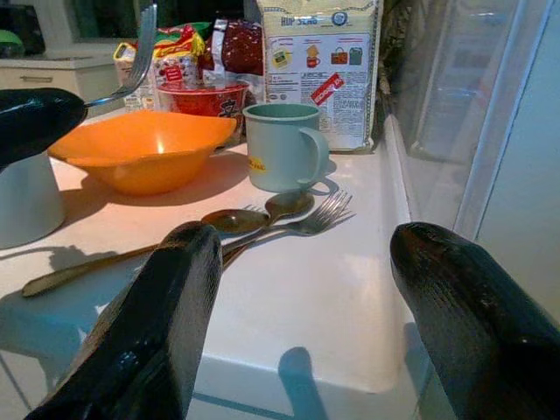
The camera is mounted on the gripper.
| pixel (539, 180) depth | 111 mm. |
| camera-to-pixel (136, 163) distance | 304 mm. |
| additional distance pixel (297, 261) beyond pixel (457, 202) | 128 mm. |
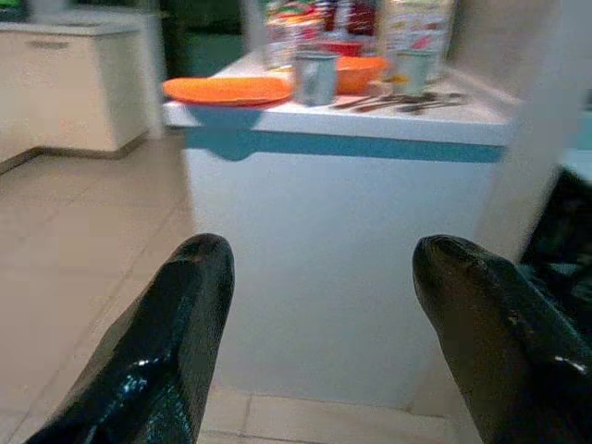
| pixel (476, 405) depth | 74 mm. |
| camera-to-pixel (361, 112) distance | 627 mm. |
